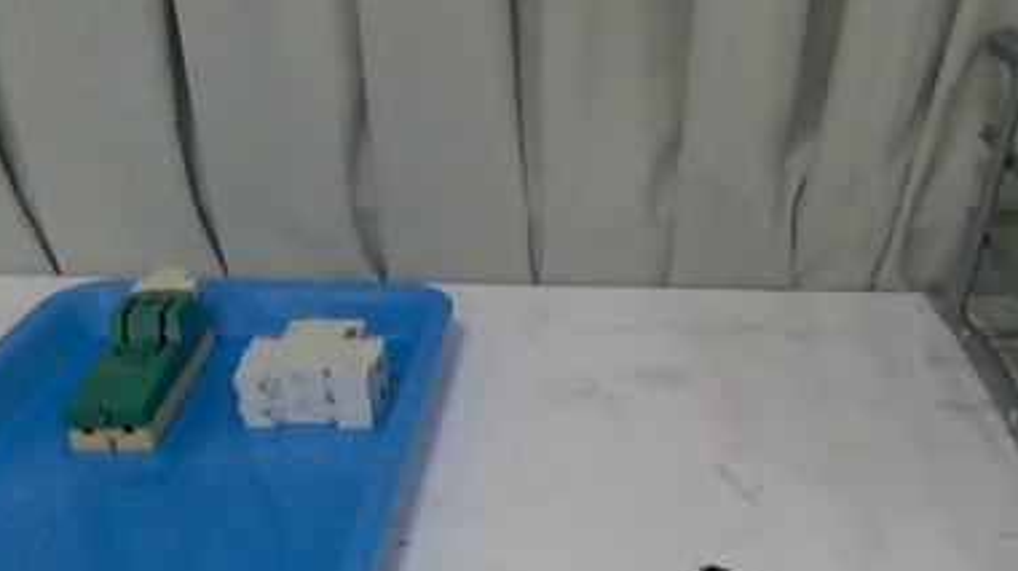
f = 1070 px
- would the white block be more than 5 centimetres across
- yes
